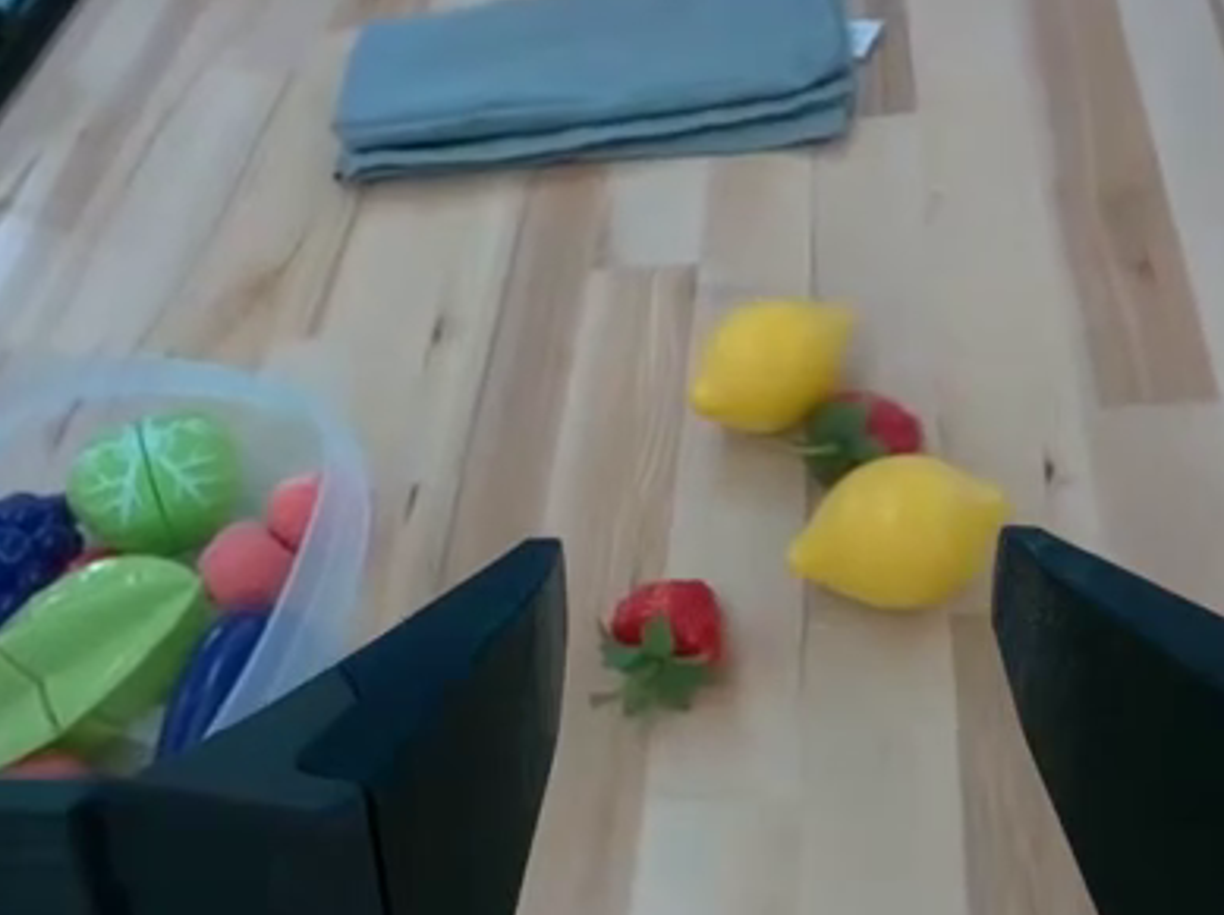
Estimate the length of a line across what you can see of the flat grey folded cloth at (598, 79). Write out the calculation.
Actual span ≈ 23.5 cm
Edge pixels: (337, 119), (856, 40)
Apparent span = √((856 − 337)² + (119 − 40)²) = 525 px
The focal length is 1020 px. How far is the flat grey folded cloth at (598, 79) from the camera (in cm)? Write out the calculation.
Depth = focal length × actual span / apparent span = 1020 × 23.5 / 525 = 45.7 cm
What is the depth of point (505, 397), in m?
0.379
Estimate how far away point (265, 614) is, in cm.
30.4
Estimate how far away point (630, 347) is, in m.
0.383
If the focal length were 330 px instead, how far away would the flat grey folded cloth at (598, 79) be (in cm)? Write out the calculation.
Depth = focal length × actual span / apparent span = 330 × 23.5 / 525 = 14.8 cm
